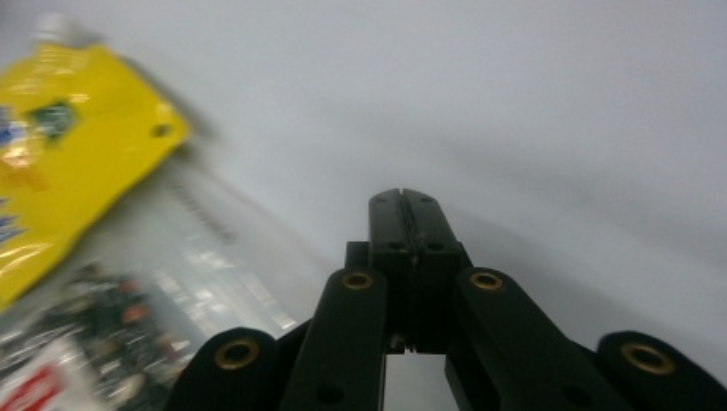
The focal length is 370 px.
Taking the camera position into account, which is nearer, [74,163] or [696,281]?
[696,281]

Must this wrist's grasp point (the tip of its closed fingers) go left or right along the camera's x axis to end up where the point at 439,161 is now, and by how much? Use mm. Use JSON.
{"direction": "right", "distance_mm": 24}

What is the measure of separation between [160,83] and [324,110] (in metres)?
0.10

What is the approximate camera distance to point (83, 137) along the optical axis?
0.18m

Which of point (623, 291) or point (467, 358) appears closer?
point (467, 358)

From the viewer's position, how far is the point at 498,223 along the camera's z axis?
0.466 ft

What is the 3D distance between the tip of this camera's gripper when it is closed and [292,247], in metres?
0.06

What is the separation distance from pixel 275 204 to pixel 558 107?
12.9 centimetres

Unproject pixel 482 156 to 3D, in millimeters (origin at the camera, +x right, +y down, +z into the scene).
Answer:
(50, -20, 155)

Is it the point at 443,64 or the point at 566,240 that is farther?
the point at 443,64

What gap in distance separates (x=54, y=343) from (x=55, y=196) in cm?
6.3

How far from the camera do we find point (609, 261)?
130 mm

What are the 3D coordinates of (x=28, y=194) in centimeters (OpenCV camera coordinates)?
(-15.1, -0.5, 16.7)

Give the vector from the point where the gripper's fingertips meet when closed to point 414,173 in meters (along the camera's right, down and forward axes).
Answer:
(0.013, -0.020, 0.045)

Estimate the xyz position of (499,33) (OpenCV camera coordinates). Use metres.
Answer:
(0.068, -0.085, 0.183)

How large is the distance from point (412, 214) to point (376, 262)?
0.02 meters

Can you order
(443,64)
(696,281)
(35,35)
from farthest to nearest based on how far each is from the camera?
(35,35), (443,64), (696,281)

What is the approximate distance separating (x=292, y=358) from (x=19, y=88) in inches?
9.41

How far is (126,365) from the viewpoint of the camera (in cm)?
13.9

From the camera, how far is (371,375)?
0.05 meters

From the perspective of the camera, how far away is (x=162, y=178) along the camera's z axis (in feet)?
0.58

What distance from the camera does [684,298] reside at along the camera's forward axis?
12.1cm

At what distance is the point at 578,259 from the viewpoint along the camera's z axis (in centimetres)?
13.2

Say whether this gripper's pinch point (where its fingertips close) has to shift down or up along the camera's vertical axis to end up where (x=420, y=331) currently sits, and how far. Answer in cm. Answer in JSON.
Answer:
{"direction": "down", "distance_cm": 2.0}

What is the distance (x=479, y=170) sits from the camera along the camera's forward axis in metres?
0.15

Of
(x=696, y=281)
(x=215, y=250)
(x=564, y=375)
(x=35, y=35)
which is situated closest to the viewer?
(x=564, y=375)
